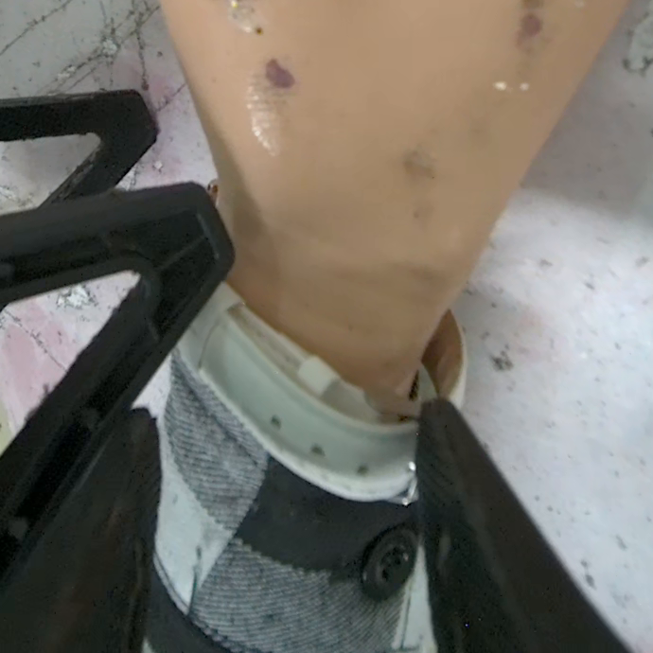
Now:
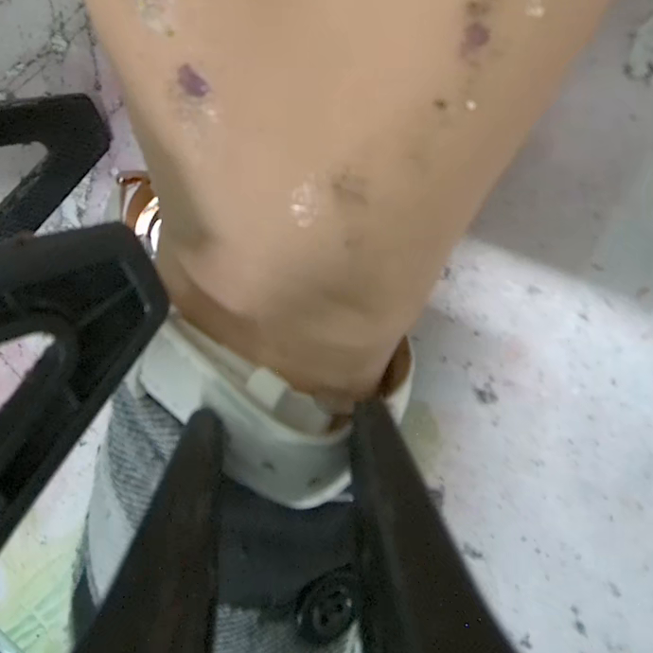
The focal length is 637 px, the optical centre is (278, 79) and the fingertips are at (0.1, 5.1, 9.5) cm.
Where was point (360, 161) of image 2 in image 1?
[429, 138]
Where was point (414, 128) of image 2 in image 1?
[477, 107]
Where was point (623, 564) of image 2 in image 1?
[628, 517]
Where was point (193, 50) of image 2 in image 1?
[280, 46]
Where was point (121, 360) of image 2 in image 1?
[195, 299]
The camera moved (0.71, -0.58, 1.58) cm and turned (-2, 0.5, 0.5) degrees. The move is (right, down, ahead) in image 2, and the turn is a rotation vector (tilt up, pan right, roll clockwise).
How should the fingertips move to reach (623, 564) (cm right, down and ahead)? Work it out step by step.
In image 1: (628, 517)
Lens distortion: small
Without the rotation = (628, 517) rotated by (2, -0.5, -0.5) degrees = (617, 480)
Shift in y = 480 - 564 = -84 px
Pixels from centre = 480 - 79 = 401 px
Depth = (focal length * move down - pixels from centre * move ahead) / shift = (637 * (-0.58) - 401 * 1.58) / (-84) = (-369.46 - 633.58) / (-84) = -1003.04 / (-84) = 11.9 cm
Right of the camera ≈ 6.5 cm
Down from the camera ≈ 8.5 cm
Offset = (right, down, depth) - fingertips = (6.5, 8.5, 11.9) - (0.1, 5.1, 9.5) = (6.4, 3.4, 2.4) cm
Between the fingers? no
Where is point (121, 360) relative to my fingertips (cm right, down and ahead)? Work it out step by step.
In image 1: (195, 299)
Lens distortion: small
Without the rotation = (195, 299) rotated by (2, -0.5, -0.5) degrees = (192, 275)
Shift in y = 275 - 360 = -85 px
Pixels from centre = 275 - 79 = 196 px
Depth = (focal length * move down - pixels from centre * move ahead) / shift = (637 * (-0.58) - 196 * 1.58) / (-85) = (-369.46 - 309.68) / (-85) = -679.14 / (-85) = 8.0 cm
Right of the camera ≈ -2.0 cm
Down from the camera ≈ 3.3 cm
Offset = (right, down, depth) - fingertips = (-2.0, 3.3, 8.0) - (0.1, 5.1, 9.5) = (-2.1, -1.8, -1.5) cm
Between the fingers? no
